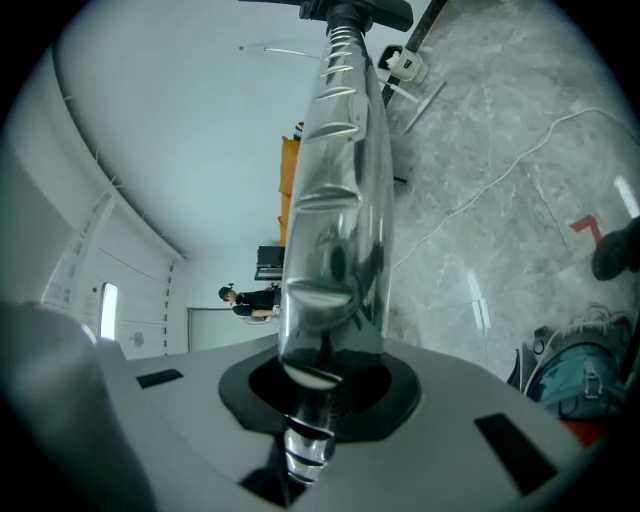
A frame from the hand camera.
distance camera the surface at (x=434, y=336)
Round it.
approximately 0.6 metres
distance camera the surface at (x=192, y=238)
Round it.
approximately 2.0 metres
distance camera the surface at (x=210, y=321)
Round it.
approximately 2.4 metres
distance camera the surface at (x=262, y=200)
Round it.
approximately 1.6 metres
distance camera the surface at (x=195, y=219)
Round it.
approximately 1.7 metres
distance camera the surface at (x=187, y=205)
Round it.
approximately 1.4 metres
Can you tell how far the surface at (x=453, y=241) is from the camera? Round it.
approximately 0.6 metres
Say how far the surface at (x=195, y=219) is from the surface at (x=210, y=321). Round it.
approximately 1.9 metres
